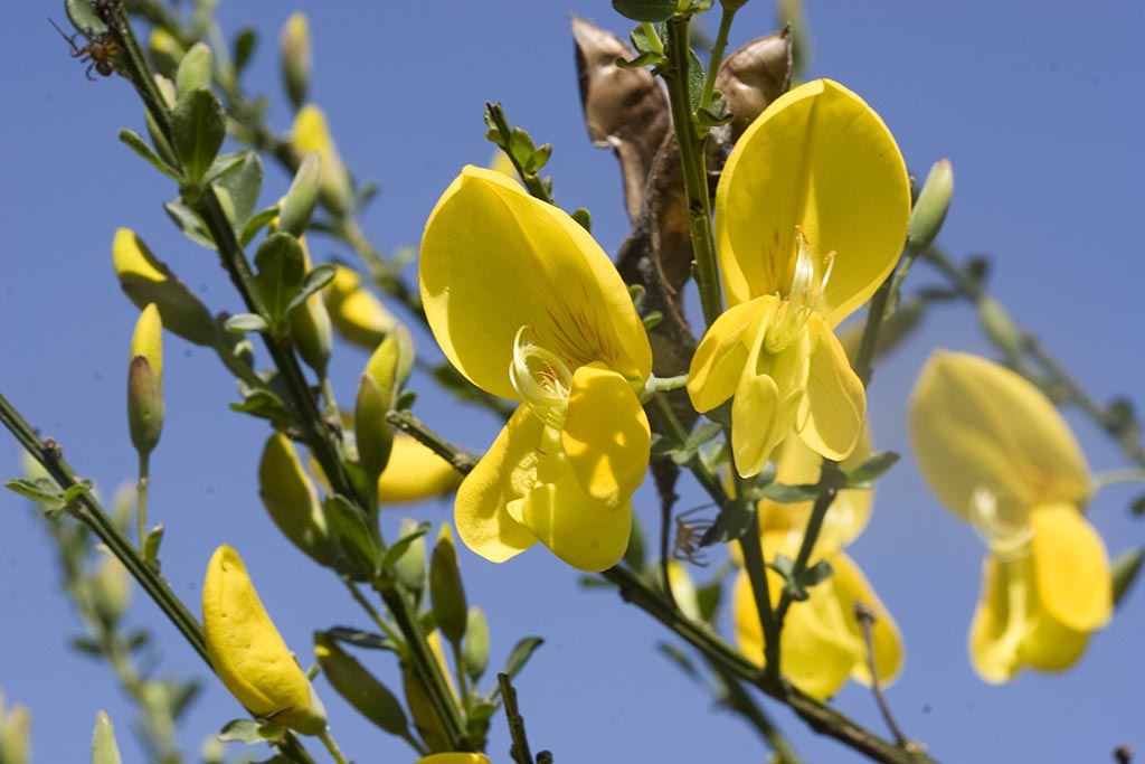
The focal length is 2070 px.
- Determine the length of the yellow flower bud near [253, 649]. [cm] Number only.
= 1.3
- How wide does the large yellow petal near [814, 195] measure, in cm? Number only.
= 1.3
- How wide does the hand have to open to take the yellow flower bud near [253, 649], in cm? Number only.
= 0.5
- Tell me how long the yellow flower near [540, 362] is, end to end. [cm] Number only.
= 2.6
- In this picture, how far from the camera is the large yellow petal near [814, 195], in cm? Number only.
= 13.0
